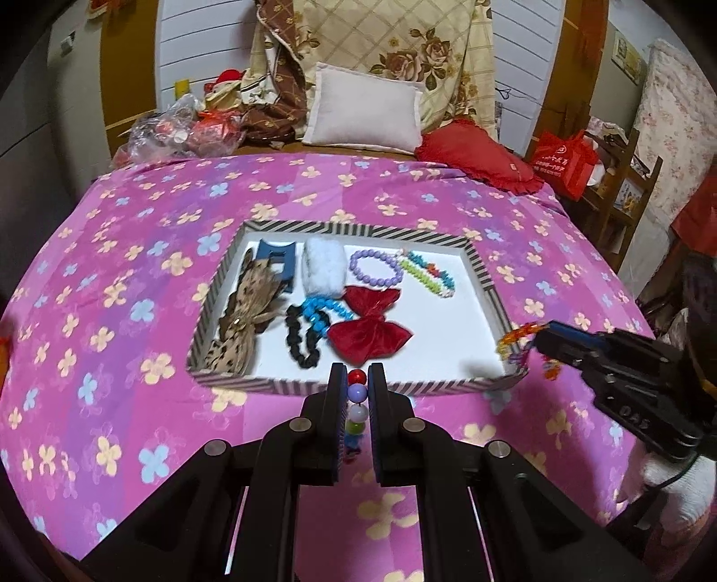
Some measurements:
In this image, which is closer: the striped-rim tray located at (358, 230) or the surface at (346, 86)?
striped-rim tray located at (358, 230)

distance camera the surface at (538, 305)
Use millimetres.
363

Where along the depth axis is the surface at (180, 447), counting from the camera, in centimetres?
18.3

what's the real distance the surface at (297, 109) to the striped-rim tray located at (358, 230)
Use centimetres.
68.1

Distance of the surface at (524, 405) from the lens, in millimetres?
251

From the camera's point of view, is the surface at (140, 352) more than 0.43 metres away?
nope

